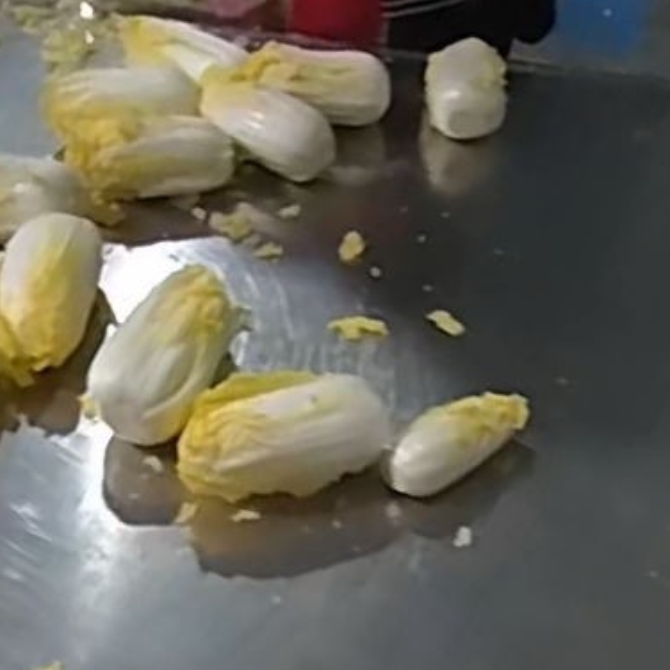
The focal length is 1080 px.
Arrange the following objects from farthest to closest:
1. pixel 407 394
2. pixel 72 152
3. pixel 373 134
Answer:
pixel 373 134 > pixel 72 152 > pixel 407 394

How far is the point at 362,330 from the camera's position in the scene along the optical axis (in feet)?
2.841

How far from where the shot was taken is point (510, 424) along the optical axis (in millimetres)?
772

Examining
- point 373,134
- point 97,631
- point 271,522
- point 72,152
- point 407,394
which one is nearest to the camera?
point 97,631

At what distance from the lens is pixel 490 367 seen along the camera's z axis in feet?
2.833

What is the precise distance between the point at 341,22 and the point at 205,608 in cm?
71.7

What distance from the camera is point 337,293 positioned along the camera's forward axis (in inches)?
36.23

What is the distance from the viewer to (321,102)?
101.6cm

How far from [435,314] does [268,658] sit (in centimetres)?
32.5

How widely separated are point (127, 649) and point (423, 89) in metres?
0.647

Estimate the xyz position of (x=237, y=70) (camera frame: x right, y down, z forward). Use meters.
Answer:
(-0.089, -0.242, 1.015)

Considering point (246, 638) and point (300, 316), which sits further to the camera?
point (300, 316)

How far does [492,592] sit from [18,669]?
297mm

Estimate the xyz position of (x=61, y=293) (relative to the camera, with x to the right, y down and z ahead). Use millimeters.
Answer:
(-200, -30, 807)

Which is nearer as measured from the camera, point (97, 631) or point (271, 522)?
point (97, 631)

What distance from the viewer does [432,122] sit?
1069 mm

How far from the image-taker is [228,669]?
0.661 metres

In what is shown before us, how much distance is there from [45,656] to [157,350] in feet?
0.710

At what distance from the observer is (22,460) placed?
30.17 inches

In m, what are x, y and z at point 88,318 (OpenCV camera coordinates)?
(-0.194, -0.013, 0.866)

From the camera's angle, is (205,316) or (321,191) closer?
(205,316)

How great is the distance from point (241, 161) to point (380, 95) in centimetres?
15.0

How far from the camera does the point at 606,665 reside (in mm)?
657
